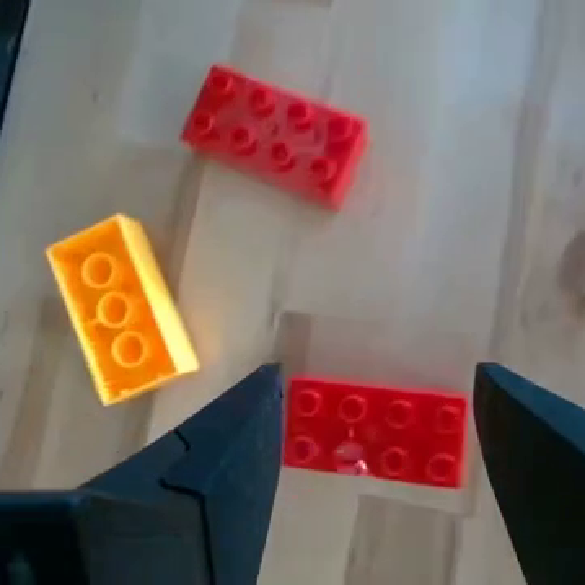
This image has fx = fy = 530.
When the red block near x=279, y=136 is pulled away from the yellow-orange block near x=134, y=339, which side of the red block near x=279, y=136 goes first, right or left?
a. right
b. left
a.
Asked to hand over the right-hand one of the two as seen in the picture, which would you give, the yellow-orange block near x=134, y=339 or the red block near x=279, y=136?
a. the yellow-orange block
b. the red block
b.
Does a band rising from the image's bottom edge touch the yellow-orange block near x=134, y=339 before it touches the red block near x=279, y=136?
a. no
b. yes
b.
